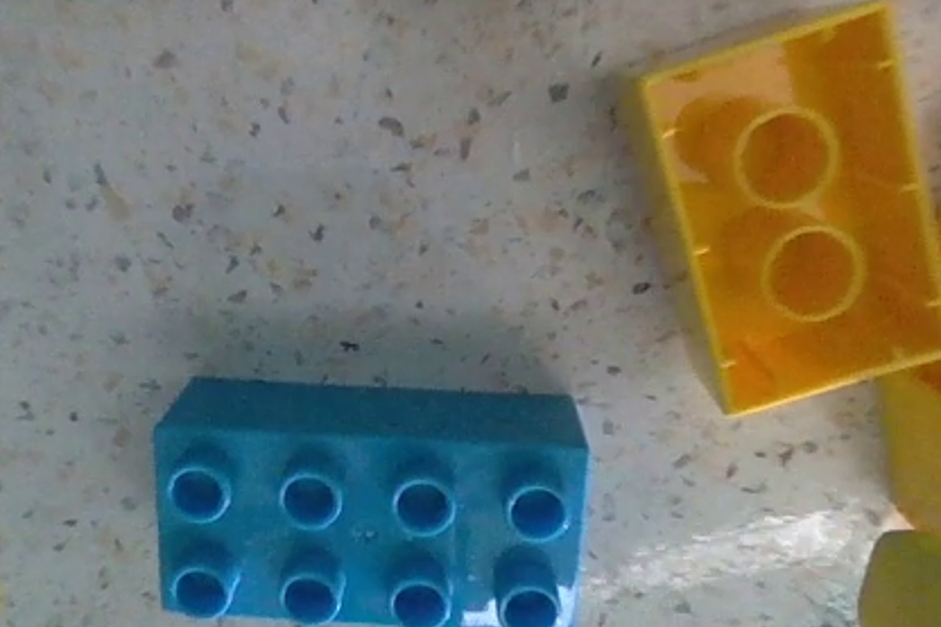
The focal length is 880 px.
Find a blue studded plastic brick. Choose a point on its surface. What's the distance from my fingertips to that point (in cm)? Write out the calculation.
Where the fingertips would meet: at (423, 573), depth ≈ 9.3 cm
Blue studded plastic brick: at (313, 505), depth ≈ 12.7 cm
Ahead = object depth − fingertip depth = 12.7 − 9.3 = 3.4 cm
Right of the fingertips ≈ -1.5 cm
Down from the fingertips ≈ 0.3 cm
Total distance = √(ahead² + right² + down²) = √(3.4² + (-1.5)² + 0.3²) = 3.7 cm
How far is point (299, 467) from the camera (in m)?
0.123
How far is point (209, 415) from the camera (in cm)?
13.1
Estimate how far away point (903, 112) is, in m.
0.108
